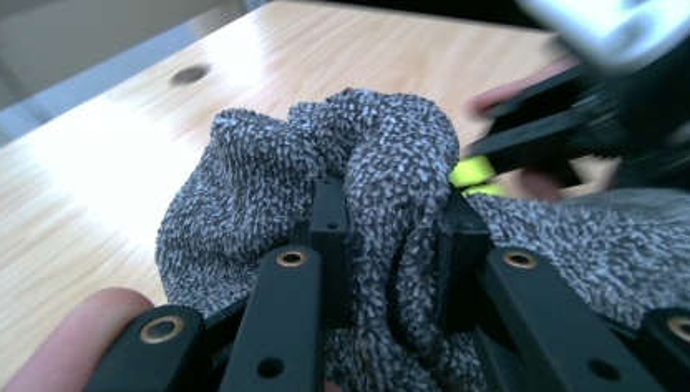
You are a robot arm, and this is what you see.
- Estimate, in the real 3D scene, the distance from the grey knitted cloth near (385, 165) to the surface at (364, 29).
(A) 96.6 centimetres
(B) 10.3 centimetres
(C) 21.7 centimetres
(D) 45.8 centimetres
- (D)
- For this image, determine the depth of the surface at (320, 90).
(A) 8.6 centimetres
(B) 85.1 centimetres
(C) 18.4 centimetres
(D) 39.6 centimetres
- (D)
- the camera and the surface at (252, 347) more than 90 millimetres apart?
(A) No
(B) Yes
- (A)
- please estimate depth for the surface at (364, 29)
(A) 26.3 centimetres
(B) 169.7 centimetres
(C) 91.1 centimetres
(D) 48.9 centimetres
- (D)
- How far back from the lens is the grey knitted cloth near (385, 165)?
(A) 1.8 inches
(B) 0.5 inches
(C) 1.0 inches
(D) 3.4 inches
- (D)
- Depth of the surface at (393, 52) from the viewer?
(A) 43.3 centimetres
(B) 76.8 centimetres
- (A)
